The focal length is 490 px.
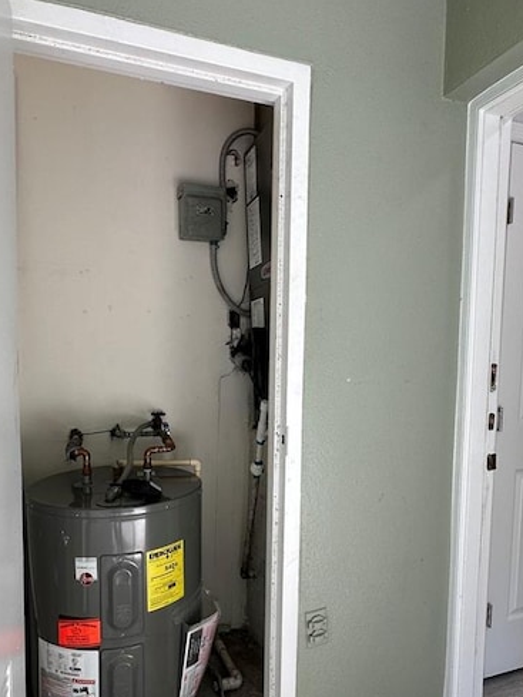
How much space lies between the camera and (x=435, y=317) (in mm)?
1579

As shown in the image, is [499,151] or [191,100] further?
[191,100]

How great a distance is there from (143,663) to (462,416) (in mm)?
1237

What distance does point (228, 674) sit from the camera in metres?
1.75

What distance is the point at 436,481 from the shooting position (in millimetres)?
1586

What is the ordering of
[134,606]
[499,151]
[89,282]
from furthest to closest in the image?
[89,282] → [499,151] → [134,606]

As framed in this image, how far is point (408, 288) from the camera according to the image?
5.06ft

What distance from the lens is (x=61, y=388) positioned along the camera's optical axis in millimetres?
1839

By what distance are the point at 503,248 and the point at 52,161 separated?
1.61 metres

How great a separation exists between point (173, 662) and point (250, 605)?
0.77 metres

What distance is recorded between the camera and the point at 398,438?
1.53 metres

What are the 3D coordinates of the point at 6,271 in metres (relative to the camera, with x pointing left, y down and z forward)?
(0.53, -0.15, 1.03)

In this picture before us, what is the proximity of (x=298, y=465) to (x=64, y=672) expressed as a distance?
34.9 inches

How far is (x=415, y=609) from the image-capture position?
1556mm

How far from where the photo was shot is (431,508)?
1575mm

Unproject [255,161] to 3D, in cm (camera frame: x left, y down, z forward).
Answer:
(2, -74, 204)

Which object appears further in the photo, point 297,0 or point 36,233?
point 36,233

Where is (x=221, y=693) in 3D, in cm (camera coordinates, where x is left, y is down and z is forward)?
(14, 124, 165)

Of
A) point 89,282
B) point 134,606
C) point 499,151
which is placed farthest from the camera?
point 89,282

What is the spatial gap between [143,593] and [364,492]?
2.35ft

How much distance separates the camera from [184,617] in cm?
143

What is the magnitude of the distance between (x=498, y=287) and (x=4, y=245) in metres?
1.43

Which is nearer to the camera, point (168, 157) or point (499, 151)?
point (499, 151)
